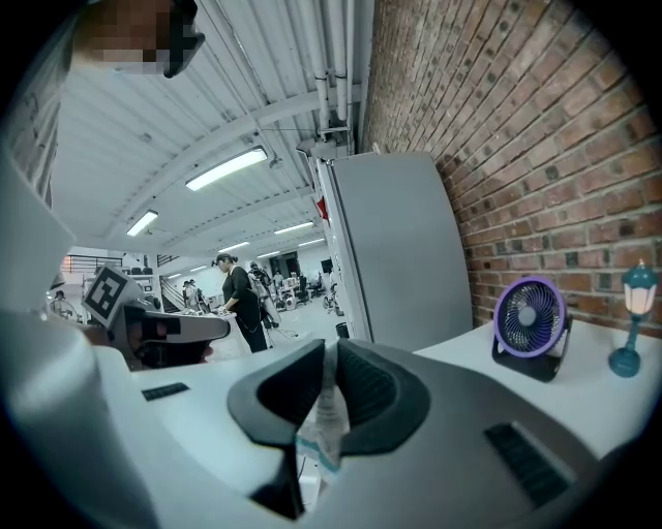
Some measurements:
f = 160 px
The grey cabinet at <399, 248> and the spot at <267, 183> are 2928 mm apart.
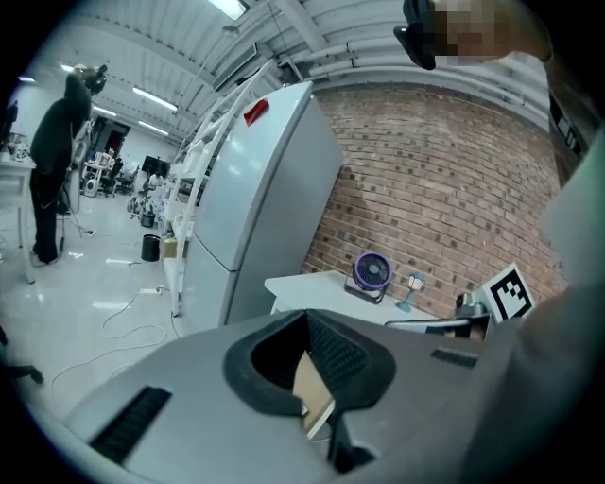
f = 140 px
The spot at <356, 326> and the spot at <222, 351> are 71 mm apart.
